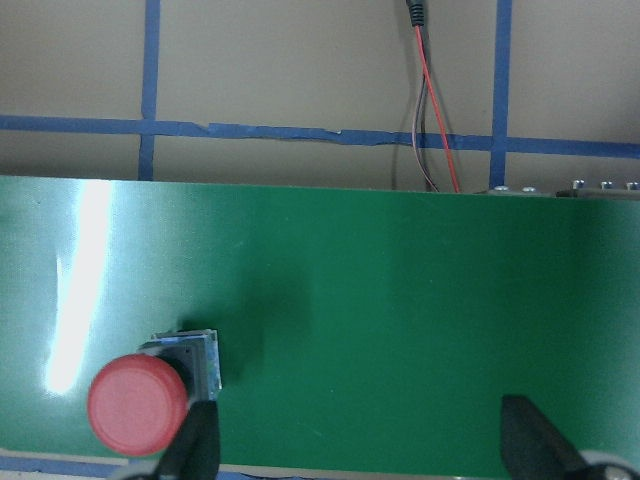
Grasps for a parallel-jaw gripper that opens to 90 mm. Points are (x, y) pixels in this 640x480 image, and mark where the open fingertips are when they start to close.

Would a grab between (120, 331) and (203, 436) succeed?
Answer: Yes

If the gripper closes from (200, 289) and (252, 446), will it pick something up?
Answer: No

